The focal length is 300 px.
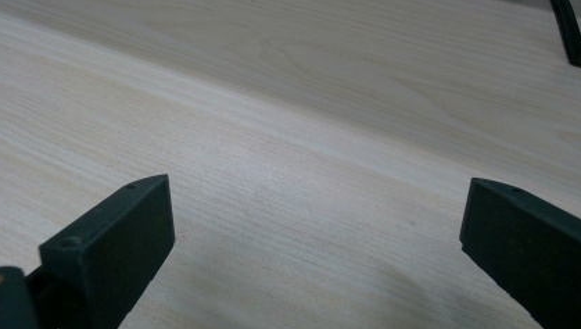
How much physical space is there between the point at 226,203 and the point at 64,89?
0.148 m

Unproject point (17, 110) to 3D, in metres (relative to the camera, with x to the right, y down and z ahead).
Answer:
(-0.176, -0.035, 0.192)

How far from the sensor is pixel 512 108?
8.59 inches

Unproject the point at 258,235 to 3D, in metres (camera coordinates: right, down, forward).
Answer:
(-0.016, 0.036, 0.152)

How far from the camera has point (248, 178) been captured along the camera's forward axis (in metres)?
0.171

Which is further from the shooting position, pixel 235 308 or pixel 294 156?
pixel 294 156

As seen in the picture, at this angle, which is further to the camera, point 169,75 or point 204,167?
point 169,75

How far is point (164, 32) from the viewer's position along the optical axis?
253mm

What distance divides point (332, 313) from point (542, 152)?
0.175 meters

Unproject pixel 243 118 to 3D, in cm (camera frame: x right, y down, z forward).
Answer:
(-3.1, -3.0, 19.8)

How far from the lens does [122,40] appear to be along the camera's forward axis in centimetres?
24.2

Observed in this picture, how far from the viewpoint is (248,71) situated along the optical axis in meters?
0.228

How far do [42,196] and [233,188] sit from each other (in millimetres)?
100

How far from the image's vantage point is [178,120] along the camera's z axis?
194 millimetres

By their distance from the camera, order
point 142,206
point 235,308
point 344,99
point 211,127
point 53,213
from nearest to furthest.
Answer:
point 142,206
point 235,308
point 53,213
point 211,127
point 344,99

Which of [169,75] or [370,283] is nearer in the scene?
[370,283]

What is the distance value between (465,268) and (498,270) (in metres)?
0.073

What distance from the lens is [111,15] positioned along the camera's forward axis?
0.864 feet

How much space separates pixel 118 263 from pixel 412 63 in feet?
0.808

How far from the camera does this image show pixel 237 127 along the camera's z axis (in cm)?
19.3

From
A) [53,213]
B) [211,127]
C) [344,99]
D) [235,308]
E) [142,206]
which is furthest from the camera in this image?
[344,99]

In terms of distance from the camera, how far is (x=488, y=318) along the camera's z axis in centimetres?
13.5

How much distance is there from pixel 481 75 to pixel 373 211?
163 millimetres
